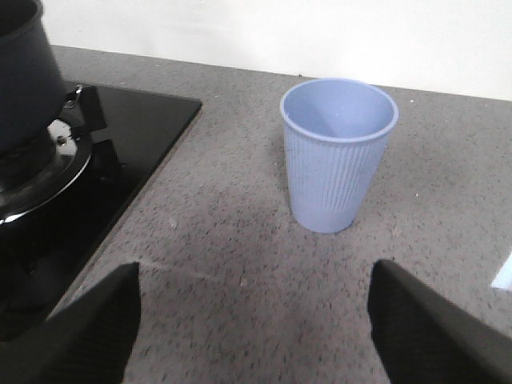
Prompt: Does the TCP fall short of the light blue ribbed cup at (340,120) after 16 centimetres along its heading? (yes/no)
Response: yes

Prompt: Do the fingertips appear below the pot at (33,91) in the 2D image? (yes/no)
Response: yes

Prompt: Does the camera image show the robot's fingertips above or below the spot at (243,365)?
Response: above

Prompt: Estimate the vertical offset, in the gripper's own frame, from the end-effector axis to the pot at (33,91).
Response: up: 3.0 centimetres

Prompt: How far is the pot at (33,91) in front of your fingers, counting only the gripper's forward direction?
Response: 22.0 centimetres

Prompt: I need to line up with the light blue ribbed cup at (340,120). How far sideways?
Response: right: 6.7 centimetres

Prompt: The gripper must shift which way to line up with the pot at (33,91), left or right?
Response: left

